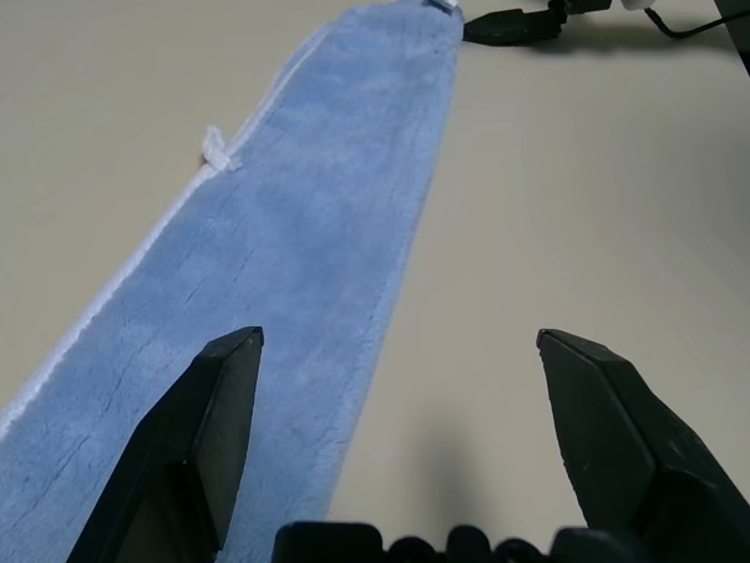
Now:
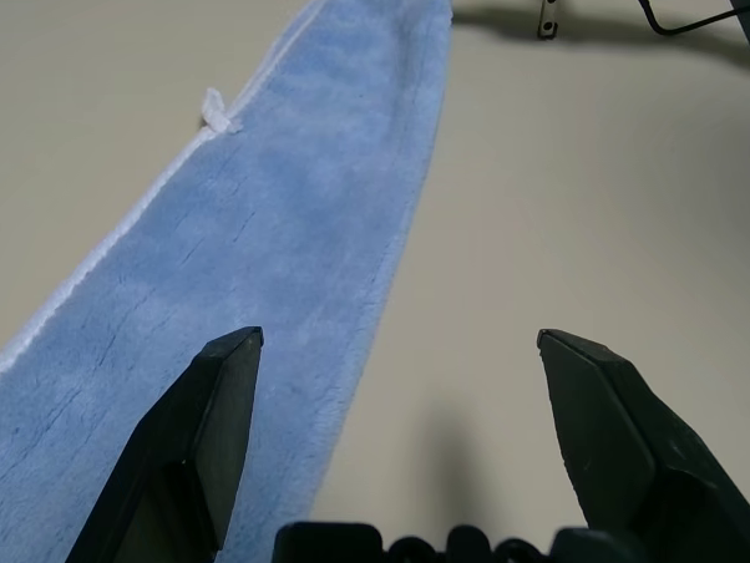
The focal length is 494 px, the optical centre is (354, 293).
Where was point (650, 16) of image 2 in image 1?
[659, 22]
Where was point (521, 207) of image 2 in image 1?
[524, 219]
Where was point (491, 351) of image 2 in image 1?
[491, 363]
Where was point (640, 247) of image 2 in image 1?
[644, 256]
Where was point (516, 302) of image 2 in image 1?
[517, 314]
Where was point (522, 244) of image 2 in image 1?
[525, 257]
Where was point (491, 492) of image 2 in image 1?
[488, 501]
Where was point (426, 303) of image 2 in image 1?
[429, 317]
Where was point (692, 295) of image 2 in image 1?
[696, 304]
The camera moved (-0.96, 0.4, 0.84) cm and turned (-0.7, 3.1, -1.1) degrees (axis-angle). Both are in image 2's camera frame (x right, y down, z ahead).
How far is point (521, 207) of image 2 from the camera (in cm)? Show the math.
Match in image 1: (524, 219)
Lens distortion: small
Corrected for the turn = (524, 219) rotated by (0.7, -3.1, 1.1) degrees = (496, 217)
Disparity in x = 496 - 521 = -25 px
Pixels from centre = 496 - 354 = 142 px
Depth = (focal length × move right - pixels from centre × move ahead) / disparity = (494 × (-0.96) - 142 × 0.84) / (-25) = (-474.24 - 119.28) / (-25) = -593.52 / (-25) = 23.7 cm
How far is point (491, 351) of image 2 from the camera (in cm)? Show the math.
Match in image 1: (491, 363)
Lens distortion: small
Corrected for the turn = (491, 363) rotated by (0.7, -3.1, 1.1) degrees = (461, 358)
Disparity in x = 461 - 491 = -30 px
Pixels from centre = 461 - 354 = 107 px
Depth = (focal length × move right - pixels from centre × move ahead) / disparity = (494 × (-0.96) - 107 × 0.84) / (-30) = (-474.24 - 89.88) / (-30) = -564.12 / (-30) = 18.8 cm
